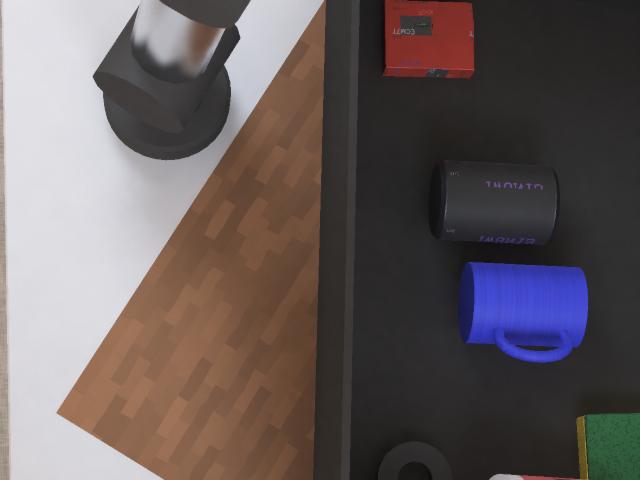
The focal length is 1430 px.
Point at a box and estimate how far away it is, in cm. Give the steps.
Pixel: (427, 39)
Edge pixels: (382, 39), (473, 39)
Span in the image = 473 - 382 = 91 px
Physical span ≈ 8.9 cm
Depth = focal length × physical span / span in the image = 1430 × 8.9 / 91 = 139.9 cm
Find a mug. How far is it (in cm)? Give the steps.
Pixel: (523, 308)
Edge pixels: (458, 309), (586, 315)
Span in the image = √((586 - 458)² + (315 - 309)²) = 128 px
Physical span ≈ 11.9 cm
Depth = focal length × physical span / span in the image = 1430 × 11.9 / 128 = 132.9 cm
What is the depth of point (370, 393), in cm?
131.6
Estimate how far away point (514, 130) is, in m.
1.388
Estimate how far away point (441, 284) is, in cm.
134.6
